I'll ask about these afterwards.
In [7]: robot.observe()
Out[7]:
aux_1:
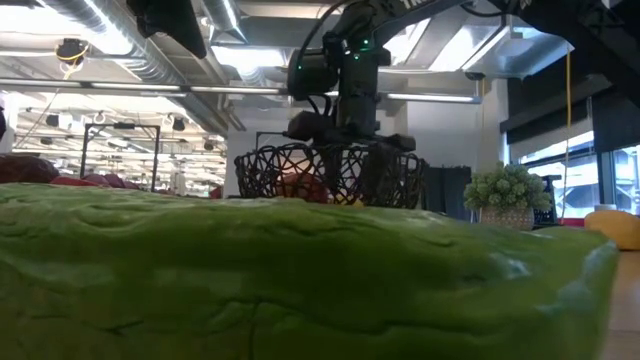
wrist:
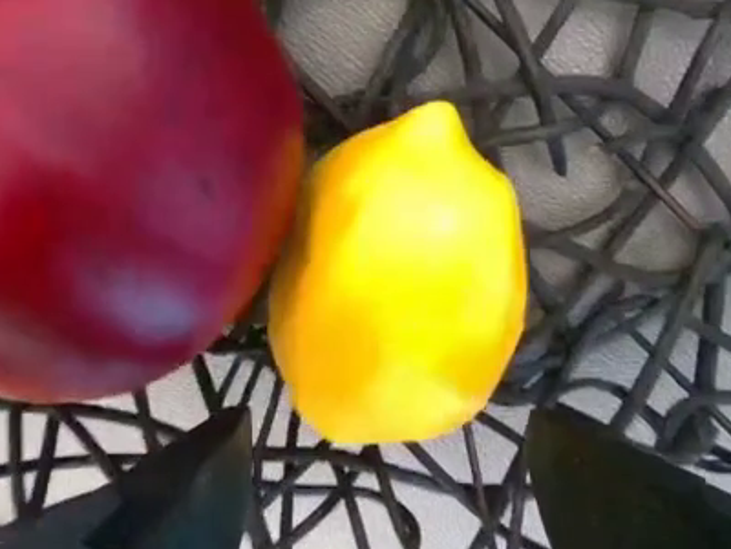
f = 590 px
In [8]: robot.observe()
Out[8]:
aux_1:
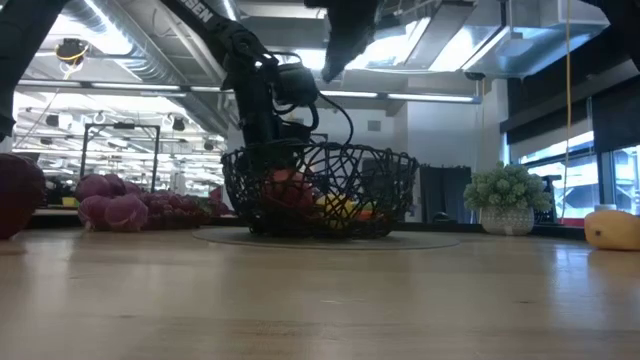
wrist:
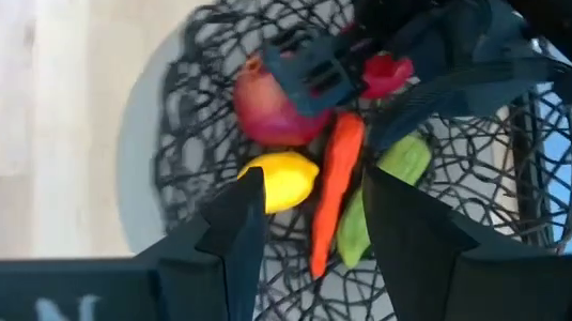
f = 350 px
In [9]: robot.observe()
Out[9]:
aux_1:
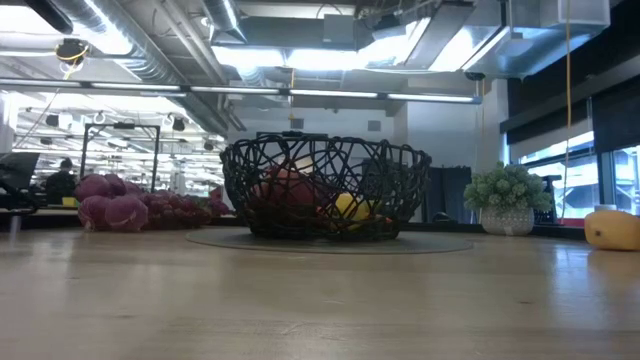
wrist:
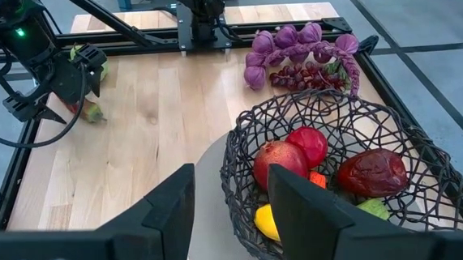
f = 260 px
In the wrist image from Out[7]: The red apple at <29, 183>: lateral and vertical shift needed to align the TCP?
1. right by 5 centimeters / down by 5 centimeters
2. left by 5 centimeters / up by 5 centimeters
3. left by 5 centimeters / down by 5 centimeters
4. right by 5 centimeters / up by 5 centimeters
2
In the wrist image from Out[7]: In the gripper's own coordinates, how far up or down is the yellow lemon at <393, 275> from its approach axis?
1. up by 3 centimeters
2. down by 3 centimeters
1
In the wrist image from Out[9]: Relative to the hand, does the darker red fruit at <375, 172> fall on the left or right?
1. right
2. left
1
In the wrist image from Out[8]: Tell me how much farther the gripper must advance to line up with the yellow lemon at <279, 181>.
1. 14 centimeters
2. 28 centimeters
1
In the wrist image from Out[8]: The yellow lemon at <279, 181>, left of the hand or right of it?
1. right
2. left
2
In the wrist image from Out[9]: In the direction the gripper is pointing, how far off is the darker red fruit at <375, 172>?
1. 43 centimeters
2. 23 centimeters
2
